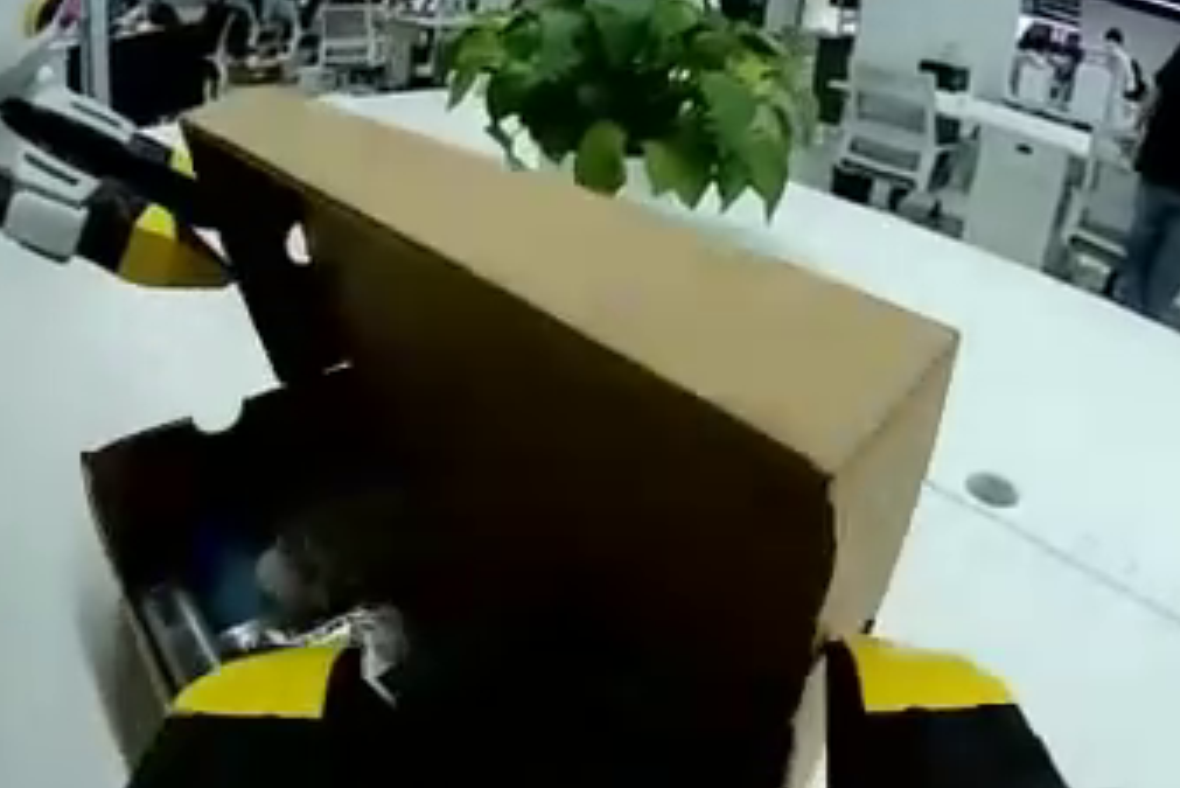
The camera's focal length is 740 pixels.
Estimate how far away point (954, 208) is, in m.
3.005
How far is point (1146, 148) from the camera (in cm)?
200.9
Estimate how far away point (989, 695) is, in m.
0.082
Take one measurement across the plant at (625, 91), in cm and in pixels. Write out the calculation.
Actual span: about 35.6 cm
Endpoints: (445, 60), (801, 123)
Apparent span = sqrt((801 - 445)^2 + (123 - 60)^2) = 362 px
